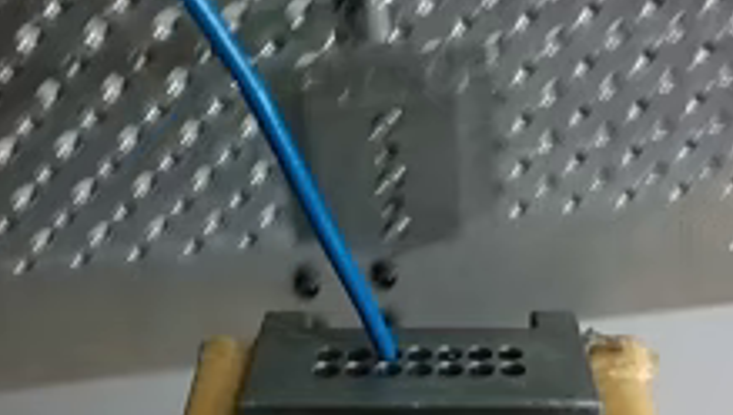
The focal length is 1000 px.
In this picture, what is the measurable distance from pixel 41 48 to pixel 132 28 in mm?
28

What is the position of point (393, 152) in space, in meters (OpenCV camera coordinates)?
(0.009, -0.019, 0.344)

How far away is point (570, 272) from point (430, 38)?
12.6 cm

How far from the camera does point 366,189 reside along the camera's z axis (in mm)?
354

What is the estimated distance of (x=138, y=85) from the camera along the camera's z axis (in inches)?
12.62

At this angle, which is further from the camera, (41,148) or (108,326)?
(108,326)

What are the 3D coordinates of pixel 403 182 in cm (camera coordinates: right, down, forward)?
(1.3, -0.9, 35.3)

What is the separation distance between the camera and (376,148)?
34.2 cm

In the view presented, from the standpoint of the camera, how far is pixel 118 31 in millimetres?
308

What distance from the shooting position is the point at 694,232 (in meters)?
0.38

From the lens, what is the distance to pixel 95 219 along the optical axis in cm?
35.6

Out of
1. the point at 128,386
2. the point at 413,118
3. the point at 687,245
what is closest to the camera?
the point at 413,118

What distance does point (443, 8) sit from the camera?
0.31 meters

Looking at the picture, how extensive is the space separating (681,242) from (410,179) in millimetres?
114

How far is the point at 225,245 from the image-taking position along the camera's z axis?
14.48 inches

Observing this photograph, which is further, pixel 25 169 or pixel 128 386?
pixel 128 386

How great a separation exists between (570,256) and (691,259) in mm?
50

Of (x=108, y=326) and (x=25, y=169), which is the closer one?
(x=25, y=169)

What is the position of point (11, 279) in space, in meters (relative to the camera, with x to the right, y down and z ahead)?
(-0.128, 0.026, 0.372)

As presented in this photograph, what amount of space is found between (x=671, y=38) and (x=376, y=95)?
0.318ft

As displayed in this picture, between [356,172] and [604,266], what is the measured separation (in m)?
0.11

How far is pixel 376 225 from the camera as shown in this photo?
36.6 centimetres

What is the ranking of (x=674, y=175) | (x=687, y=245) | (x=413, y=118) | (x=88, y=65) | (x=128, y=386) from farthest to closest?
(x=128, y=386), (x=687, y=245), (x=674, y=175), (x=413, y=118), (x=88, y=65)
